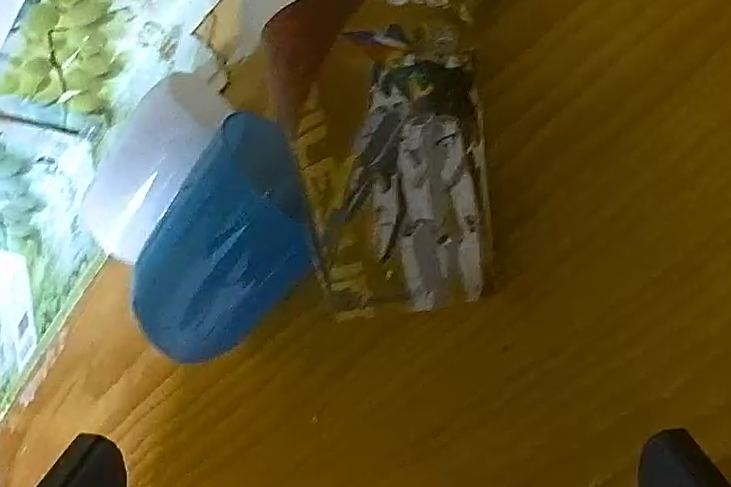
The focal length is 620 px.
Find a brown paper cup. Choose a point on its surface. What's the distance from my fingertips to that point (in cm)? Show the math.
Where the fingertips would meet: at (389, 428), depth ≈ 12.9 cm
Brown paper cup: at (372, 59), depth ≈ 17.7 cm
Ahead = object depth - fingertip depth = 17.7 - 12.9 = 4.8 cm
Right of the fingertips ≈ -0.5 cm
Down from the fingertips ≈ -9.6 cm
Straight-line distance = √(ahead² + right² + down²) = √(4.8² + (-0.5)² + (-9.6)²) = 10.7 cm
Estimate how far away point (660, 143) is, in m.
0.187
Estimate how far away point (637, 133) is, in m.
0.193
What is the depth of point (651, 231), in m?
0.187
